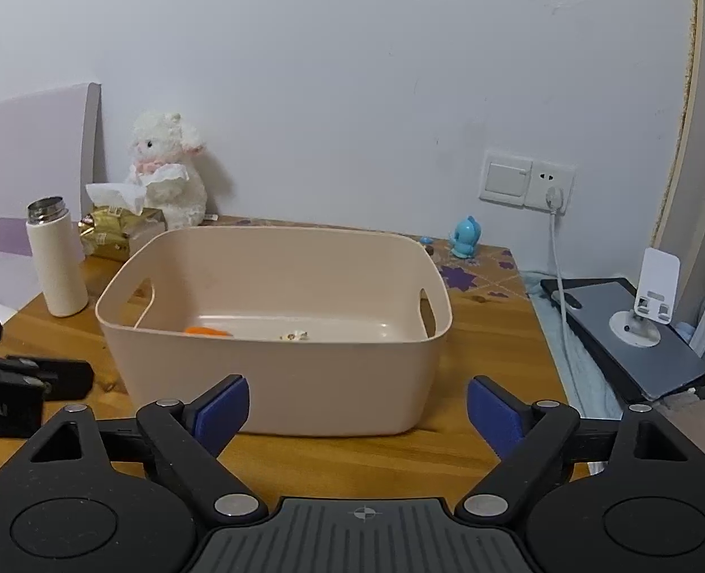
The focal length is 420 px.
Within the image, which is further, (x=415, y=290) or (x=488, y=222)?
(x=488, y=222)

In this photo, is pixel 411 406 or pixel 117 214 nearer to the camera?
pixel 411 406

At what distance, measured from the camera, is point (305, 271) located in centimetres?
48.0

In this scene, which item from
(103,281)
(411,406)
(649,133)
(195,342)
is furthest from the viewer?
(649,133)

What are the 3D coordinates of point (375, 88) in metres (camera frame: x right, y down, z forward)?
(0.039, -0.337, 0.664)

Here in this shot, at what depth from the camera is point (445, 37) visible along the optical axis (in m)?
0.603

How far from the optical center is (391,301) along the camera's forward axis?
487 mm

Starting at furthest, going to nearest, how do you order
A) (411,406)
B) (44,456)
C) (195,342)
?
(411,406) → (195,342) → (44,456)

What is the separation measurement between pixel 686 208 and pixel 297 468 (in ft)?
2.749

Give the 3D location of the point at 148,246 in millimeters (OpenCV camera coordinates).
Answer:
(-217, -42, 411)

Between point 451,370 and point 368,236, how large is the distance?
6.82 inches

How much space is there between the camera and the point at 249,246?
0.464m

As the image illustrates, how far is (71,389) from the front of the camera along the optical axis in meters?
0.149

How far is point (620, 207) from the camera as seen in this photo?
0.693 meters

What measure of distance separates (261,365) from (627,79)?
75.6 cm

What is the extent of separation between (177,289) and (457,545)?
47.3cm

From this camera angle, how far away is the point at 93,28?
2.097 feet

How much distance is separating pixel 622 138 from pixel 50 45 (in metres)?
1.222

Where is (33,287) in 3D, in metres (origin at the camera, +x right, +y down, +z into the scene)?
(-0.790, 0.004, 0.827)

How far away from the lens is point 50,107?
0.686 metres

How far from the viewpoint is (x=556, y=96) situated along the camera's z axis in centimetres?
61.9

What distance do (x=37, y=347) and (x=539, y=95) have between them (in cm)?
85.0
